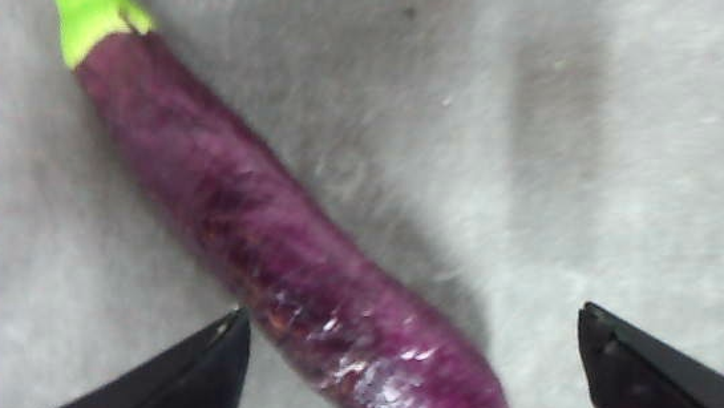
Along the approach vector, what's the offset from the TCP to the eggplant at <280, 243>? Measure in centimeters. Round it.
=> 2 cm
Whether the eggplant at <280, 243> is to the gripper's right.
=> Nope
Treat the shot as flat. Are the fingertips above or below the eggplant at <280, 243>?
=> Below
